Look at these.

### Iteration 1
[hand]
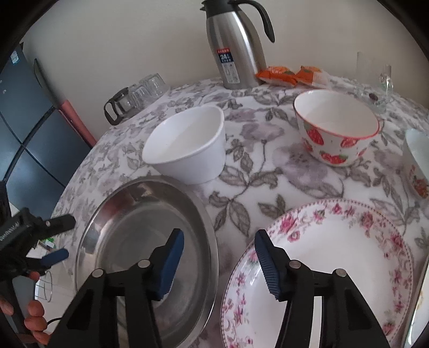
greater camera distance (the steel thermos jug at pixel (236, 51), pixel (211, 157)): the steel thermos jug at pixel (236, 51)
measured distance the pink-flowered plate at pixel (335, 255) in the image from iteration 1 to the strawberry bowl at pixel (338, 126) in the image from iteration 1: 19.0 cm
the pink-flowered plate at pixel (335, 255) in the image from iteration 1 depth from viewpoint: 11.2 cm

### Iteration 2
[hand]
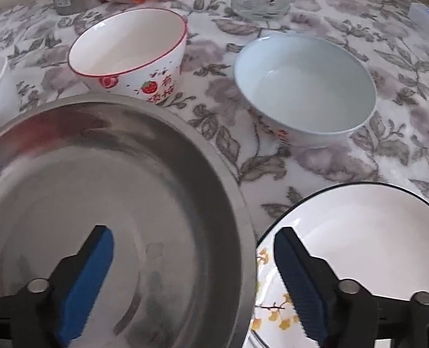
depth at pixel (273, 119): 17.4 cm

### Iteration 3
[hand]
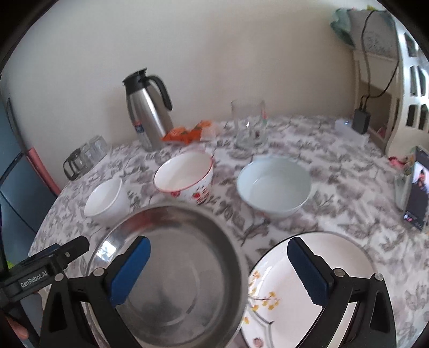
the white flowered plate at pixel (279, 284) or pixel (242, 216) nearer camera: the white flowered plate at pixel (279, 284)
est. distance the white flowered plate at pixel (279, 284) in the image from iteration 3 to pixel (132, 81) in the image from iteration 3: 58.2 cm

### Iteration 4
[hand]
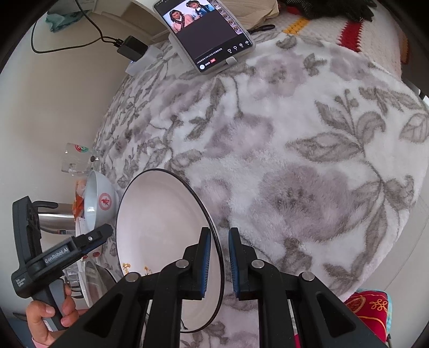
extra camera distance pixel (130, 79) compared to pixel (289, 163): 22.9 cm
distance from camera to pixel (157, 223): 16.5 cm

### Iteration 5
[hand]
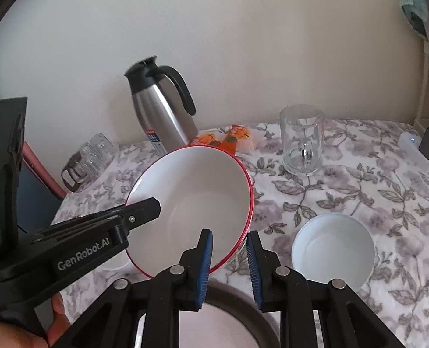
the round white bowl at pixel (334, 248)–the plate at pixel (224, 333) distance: 18.9 cm
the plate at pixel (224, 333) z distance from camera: 17.9 cm
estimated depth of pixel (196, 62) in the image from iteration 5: 43.3 cm
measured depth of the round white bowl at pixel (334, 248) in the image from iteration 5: 20.3 cm
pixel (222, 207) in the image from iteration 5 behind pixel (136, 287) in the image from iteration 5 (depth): 10.1 cm
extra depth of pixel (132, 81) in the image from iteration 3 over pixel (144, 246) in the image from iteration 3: 26.5 cm
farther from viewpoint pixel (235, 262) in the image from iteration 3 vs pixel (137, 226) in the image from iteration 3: pixel (137, 226) in the image from iteration 3
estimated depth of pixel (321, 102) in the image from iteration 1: 17.6 cm
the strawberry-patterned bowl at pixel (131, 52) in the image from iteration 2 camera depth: 28.3 cm
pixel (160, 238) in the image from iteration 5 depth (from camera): 16.7 cm
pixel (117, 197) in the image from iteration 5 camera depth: 47.7 cm
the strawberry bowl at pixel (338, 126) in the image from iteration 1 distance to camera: 18.8 cm
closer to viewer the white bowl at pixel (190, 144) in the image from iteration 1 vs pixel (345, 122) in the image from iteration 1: pixel (345, 122) in the image from iteration 1
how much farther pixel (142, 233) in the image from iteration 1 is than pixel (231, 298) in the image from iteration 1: 9.1 cm
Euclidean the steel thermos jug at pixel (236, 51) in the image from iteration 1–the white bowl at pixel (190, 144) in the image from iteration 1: 25.2 cm
